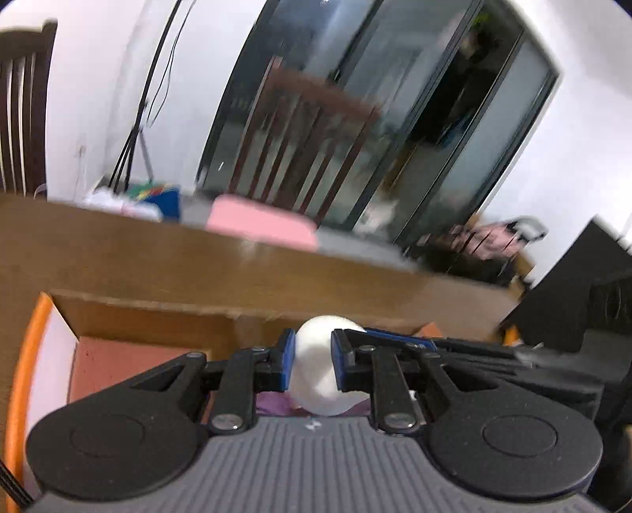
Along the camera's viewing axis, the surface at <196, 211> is 1.59 metres out.
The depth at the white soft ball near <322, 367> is 0.16 metres.
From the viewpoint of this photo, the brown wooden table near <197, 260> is 0.31 metres away.
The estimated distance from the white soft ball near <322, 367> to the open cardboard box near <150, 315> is 0.11 metres.
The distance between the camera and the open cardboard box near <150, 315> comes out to 0.16 metres.
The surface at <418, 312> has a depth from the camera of 0.42 metres.
